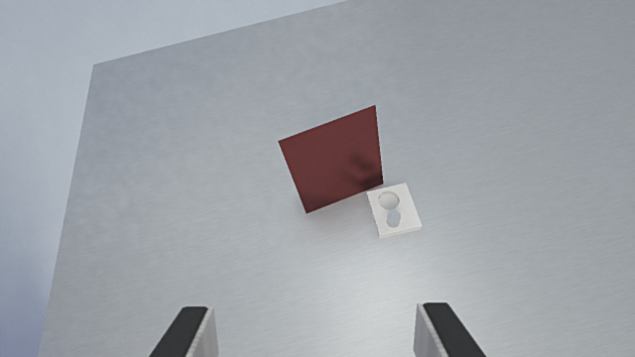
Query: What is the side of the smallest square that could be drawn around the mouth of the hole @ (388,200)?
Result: 0.03 metres
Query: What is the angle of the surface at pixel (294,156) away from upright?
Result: 15 degrees
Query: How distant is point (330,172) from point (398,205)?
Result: 0.12 metres
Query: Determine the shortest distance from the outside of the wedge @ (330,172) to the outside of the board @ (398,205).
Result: 0.01 metres
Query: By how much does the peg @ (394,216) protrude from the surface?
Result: 0.02 metres
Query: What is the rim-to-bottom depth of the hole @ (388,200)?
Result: 0.01 metres
